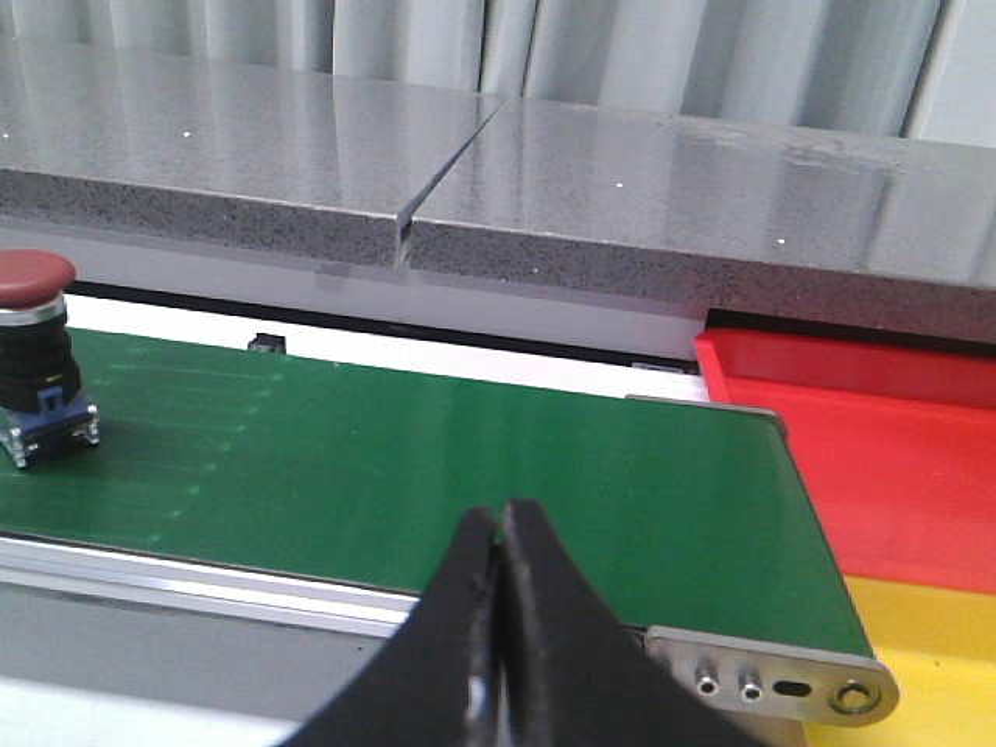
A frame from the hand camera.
1. Quick sanity check: is the red button closer than 4.4 inches to the end effector tips?
no
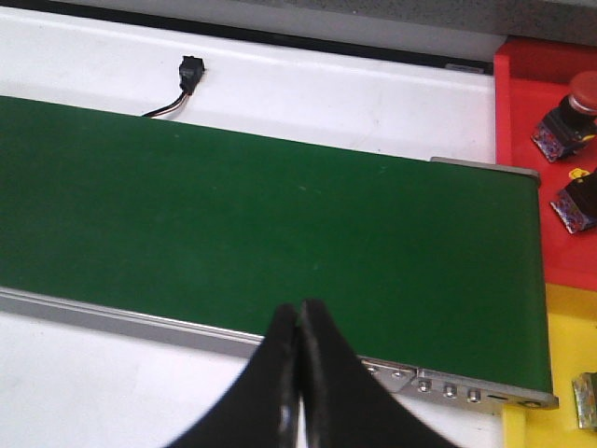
2. Quick sanity check: is the red cap closer than 20 inches to the end effector tips?
yes
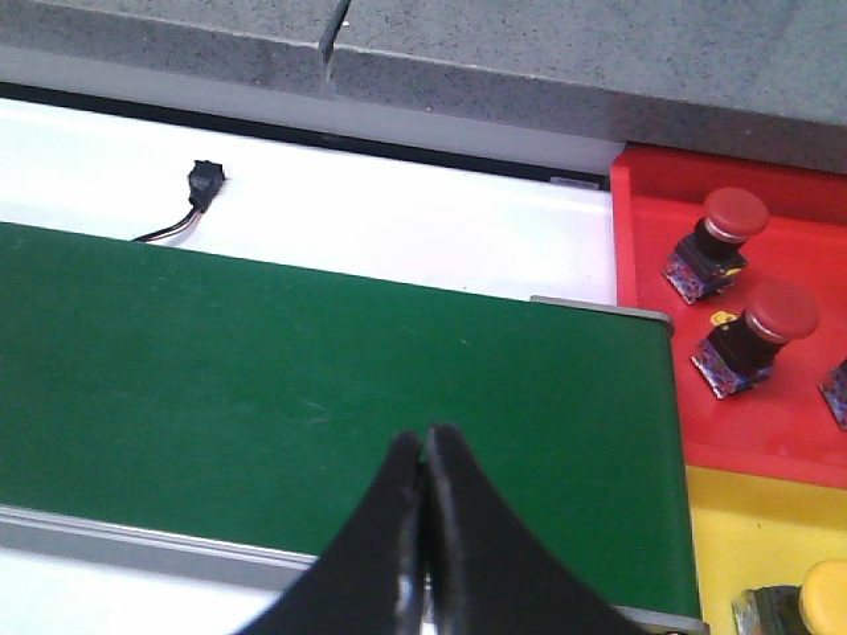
3. Quick sanity check: is the yellow tray at (762, 529) closer than 20 inches to the end effector tips?
yes
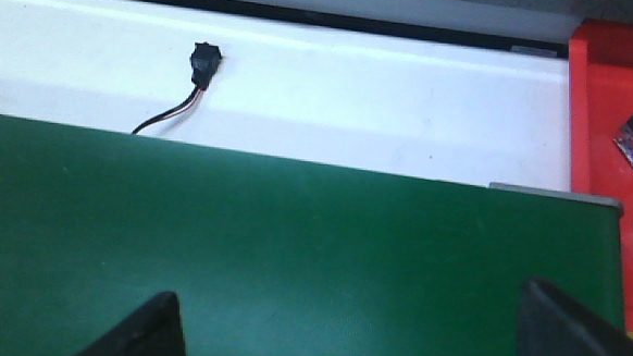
4. Quick sanity check: is the red tray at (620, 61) closer than 8.1 inches to the end effector tips?
no
